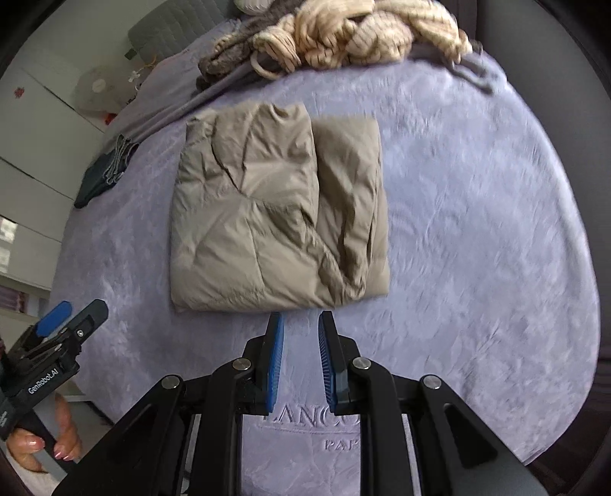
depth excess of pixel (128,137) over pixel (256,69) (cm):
21.9
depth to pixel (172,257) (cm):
27.1
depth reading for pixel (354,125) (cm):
23.2
